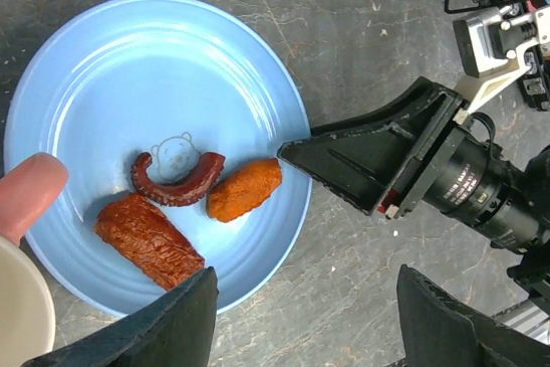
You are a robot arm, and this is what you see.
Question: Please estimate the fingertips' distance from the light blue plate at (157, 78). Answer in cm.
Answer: roughly 18.6 centimetres

